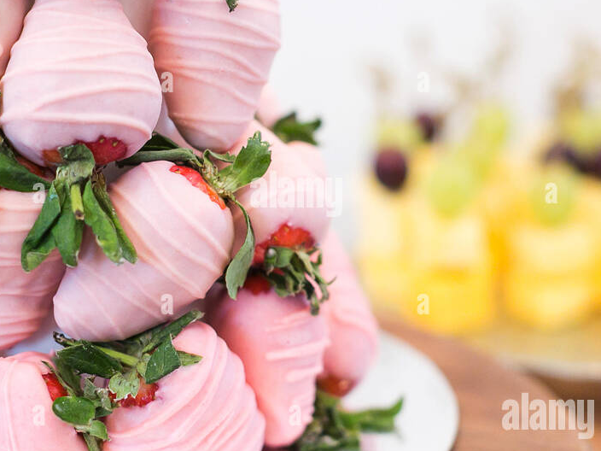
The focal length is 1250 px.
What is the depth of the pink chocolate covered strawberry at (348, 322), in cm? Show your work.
Endpoints: (335, 233), (333, 392)
Real span ~ 5.3 cm
Span in the image = sqrt((335 - 333)**2 + (392 - 233)**2) = 159 px
Depth = focal length * real span / span in the image = 1250 * 5.3 / 159 = 41.7 cm
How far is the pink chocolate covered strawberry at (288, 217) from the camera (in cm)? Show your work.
Endpoints: (255, 122), (315, 312)
Real span ~ 5.9 cm
Span in the image = sqrt((315 - 255)**2 + (312 - 122)**2) = 199 px
Depth = focal length * real span / span in the image = 1250 * 5.9 / 199 = 37.1 cm
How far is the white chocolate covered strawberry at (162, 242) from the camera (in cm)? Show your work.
Endpoints: (190, 168), (100, 341)
Real span ~ 5.4 cm
Span in the image = sqrt((190 - 100)**2 + (341 - 168)**2) = 195 px
Depth = focal length * real span / span in the image = 1250 * 5.4 / 195 = 34.6 cm
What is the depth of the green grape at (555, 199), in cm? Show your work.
Endpoints: (552, 166), (552, 225)
Real span ~ 3.8 cm
Span in the image = 225 - 166 = 59 px
Depth = focal length * real span / span in the image = 1250 * 3.8 / 59 = 80.5 cm
